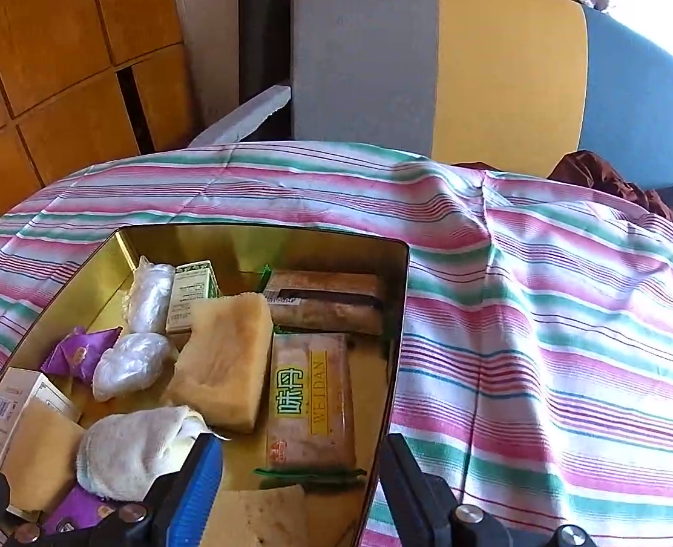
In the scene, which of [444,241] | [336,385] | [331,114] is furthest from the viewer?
[331,114]

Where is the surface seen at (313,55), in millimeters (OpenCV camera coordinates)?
(-43, -582, 862)

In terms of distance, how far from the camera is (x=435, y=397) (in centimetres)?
22.6

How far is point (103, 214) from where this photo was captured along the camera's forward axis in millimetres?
449

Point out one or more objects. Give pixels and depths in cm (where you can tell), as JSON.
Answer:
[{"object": "rolled grey-white sock", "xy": [128, 453], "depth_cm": 15.2}, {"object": "gold metal tin", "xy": [398, 306]}]

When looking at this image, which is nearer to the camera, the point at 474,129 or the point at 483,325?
the point at 483,325

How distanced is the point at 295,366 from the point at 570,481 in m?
0.198

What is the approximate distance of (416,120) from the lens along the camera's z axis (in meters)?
0.875

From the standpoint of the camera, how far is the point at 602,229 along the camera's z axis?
357mm

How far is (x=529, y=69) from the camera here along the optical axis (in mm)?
712

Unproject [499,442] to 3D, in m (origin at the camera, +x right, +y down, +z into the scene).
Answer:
(0.104, 0.098, 0.197)

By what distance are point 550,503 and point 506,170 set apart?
86.8 centimetres

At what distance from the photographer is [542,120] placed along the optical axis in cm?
76.3

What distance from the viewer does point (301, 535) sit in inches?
5.44

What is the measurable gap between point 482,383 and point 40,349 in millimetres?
343

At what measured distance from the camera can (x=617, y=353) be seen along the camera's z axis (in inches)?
9.76

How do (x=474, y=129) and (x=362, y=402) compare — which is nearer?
(x=362, y=402)

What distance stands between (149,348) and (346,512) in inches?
6.63
